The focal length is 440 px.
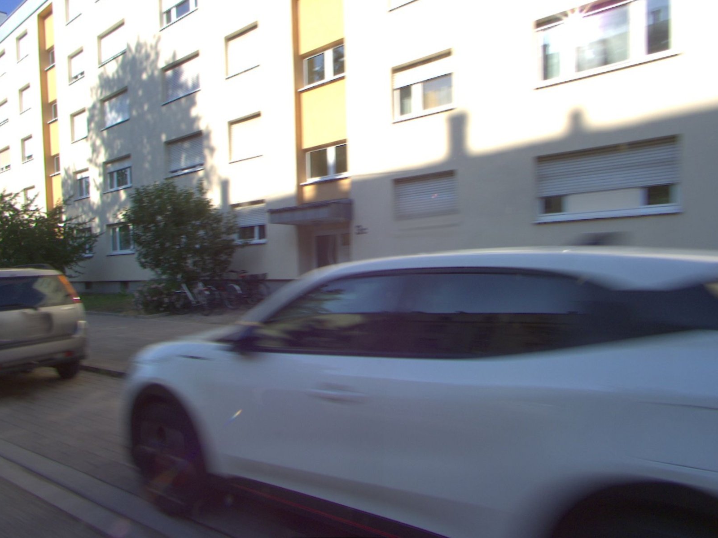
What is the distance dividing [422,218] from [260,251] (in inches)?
227

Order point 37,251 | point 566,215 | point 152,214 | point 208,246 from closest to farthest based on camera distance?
point 566,215, point 152,214, point 208,246, point 37,251

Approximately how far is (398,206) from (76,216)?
15315 millimetres

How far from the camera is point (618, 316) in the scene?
1.59m

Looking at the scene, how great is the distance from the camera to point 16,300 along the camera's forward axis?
557cm

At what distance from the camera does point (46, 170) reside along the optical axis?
2366 centimetres

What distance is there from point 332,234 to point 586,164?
709cm

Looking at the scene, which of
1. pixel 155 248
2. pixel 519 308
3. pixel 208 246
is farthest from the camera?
pixel 208 246

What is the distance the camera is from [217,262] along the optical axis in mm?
14142

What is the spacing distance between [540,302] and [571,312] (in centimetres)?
33

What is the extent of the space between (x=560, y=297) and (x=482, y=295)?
0.30 m

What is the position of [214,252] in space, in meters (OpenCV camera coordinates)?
(-4.47, -0.50, 13.46)

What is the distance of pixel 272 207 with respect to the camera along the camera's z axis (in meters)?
14.0

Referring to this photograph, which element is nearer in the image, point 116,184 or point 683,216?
point 683,216

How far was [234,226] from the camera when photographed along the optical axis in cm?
1367

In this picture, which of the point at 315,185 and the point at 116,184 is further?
the point at 116,184

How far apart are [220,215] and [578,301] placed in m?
12.9

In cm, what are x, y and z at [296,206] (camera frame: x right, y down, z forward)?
(-192, -186, 1349)

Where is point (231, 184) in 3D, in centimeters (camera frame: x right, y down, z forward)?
(-440, -280, 1508)

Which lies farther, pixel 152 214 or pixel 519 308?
pixel 152 214

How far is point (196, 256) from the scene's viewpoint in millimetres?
13652

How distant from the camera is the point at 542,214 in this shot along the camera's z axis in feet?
32.1

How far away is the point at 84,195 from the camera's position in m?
22.1
